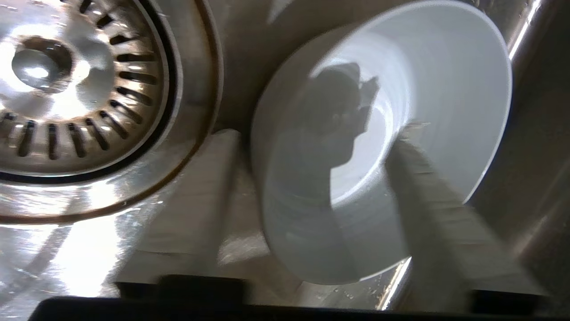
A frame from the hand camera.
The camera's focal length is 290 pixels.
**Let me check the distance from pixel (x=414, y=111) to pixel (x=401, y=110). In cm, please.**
~0.8cm

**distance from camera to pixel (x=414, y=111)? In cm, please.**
~17.9cm

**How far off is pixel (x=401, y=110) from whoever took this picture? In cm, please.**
~18.0cm

